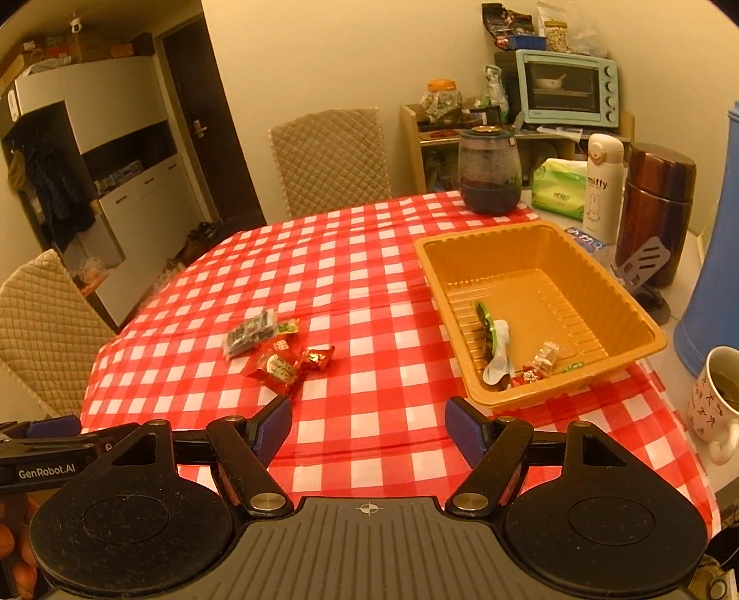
which one closer to camera, the spot at (522,365) or the spot at (129,153)?
the spot at (522,365)
Say how far the spot at (524,526) is from the spot at (129,153). (Unit: m)
about 3.20 metres
what depth is the spot at (524,526) at
(Unit: m)
about 0.05 metres
the depth at the spot at (289,176)? (Unit: m)
about 1.23 metres
